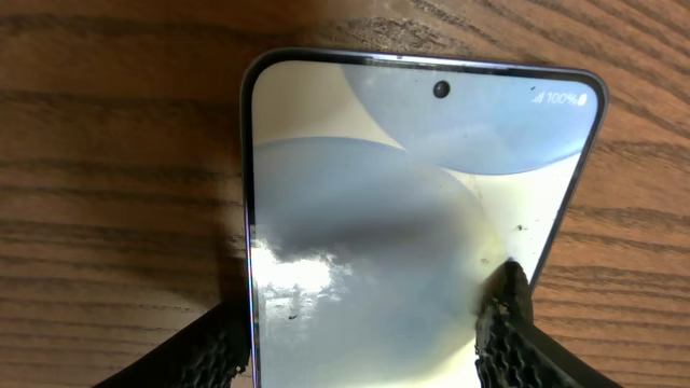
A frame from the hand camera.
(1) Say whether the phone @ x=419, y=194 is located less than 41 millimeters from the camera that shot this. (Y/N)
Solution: N.
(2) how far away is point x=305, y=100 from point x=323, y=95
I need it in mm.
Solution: I get 4 millimeters.
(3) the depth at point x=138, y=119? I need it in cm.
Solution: 7.1 centimeters from the camera.
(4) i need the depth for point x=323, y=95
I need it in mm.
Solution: Estimated at 71 millimeters.
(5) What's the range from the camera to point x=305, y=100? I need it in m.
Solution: 0.071 meters from the camera.
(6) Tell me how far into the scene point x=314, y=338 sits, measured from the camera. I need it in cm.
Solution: It's 9.8 centimeters away.
